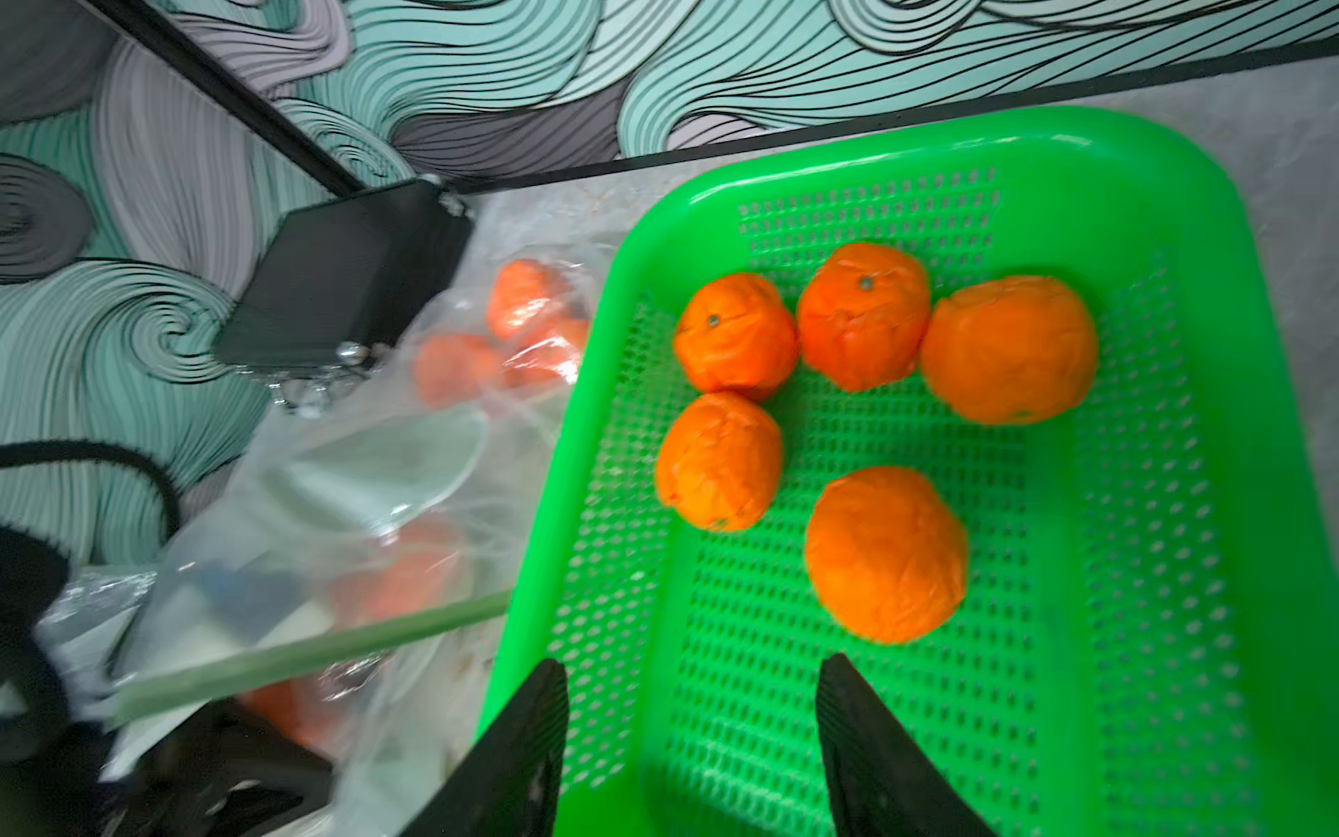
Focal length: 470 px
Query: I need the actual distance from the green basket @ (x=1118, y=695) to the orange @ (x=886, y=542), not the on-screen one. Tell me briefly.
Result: Approximately 10.3 cm.
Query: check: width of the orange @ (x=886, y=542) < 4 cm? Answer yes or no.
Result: No
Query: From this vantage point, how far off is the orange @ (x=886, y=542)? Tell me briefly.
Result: Roughly 19.6 cm from the viewpoint.
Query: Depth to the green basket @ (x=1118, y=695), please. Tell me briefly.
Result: Roughly 18.5 cm from the viewpoint.
